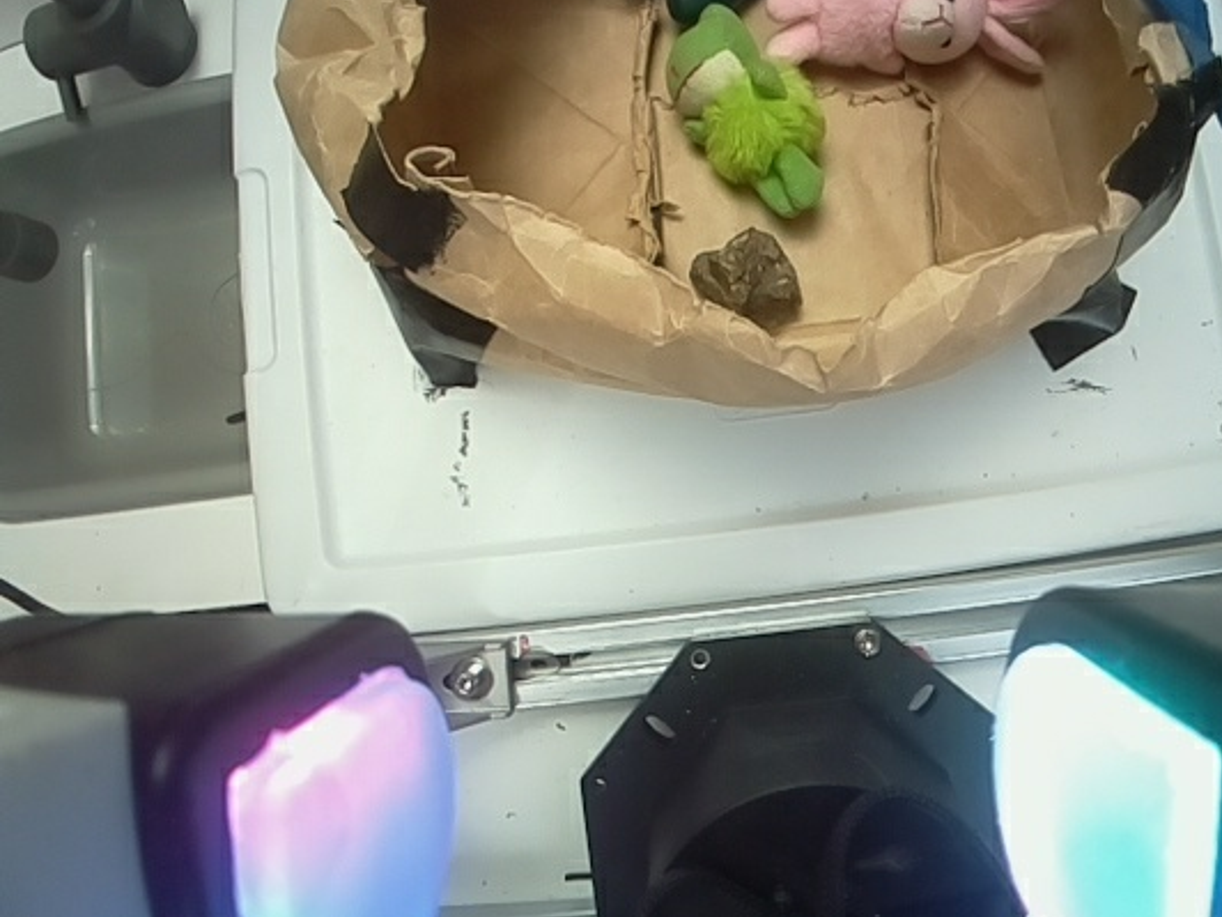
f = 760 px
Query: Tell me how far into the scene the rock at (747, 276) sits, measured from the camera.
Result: Approximately 10.4 in.
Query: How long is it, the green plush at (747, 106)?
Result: Approximately 2.8 in.
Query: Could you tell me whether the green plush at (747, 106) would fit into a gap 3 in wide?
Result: Yes.
